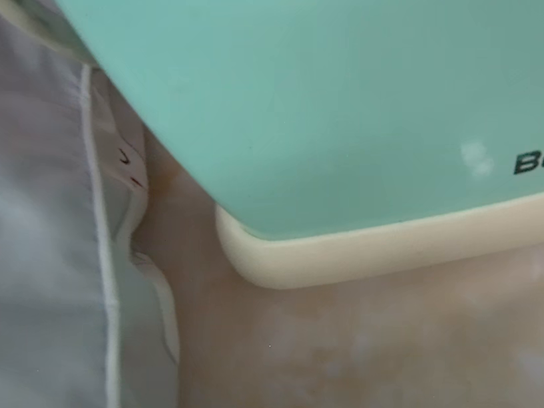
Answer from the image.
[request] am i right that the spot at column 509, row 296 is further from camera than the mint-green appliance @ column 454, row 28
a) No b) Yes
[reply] b)
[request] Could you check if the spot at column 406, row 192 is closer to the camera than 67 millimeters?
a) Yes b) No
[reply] b)
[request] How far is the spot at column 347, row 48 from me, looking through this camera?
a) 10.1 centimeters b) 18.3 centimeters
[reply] a)
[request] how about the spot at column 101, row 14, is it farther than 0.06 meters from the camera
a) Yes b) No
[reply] a)
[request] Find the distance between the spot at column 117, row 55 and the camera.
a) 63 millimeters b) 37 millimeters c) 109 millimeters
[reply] c)
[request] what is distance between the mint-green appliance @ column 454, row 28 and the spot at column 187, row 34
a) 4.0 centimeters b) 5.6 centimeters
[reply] b)
